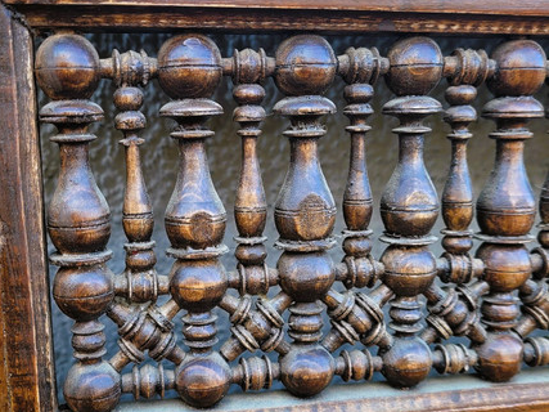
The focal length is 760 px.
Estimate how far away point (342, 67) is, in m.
0.19
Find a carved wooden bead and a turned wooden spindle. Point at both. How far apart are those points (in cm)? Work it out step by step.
Carved wooden bead: pixel (67, 67), depth ≈ 17.4 cm
Turned wooden spindle: pixel (77, 219), depth ≈ 17.9 cm
Offset in the image plane ≈ 3.5 cm
Depth offset = 17.9 - 17.4 = 0.5 cm
Distance = √(offset in the image plane² + depth offset²) = √(3.5² + 0.5²) = 3.5 cm
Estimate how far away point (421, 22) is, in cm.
18.8
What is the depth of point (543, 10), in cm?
19.2
